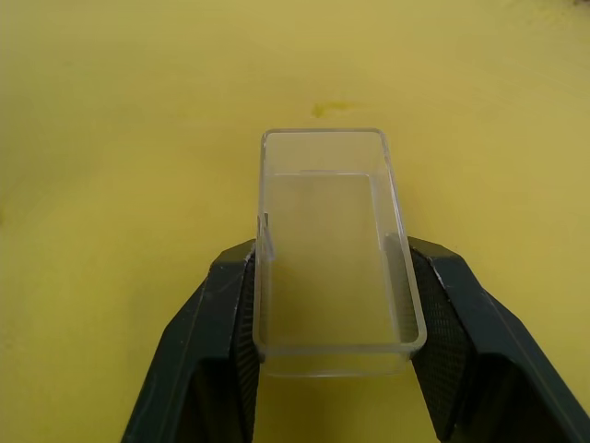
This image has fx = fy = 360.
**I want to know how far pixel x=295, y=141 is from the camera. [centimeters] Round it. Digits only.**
11

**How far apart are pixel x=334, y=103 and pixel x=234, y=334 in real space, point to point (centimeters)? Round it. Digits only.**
11

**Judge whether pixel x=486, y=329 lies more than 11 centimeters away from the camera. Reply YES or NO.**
NO

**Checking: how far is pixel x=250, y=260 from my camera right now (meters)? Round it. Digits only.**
0.08

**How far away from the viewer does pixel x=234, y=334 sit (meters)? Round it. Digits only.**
0.06

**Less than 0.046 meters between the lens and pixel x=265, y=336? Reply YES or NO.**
NO

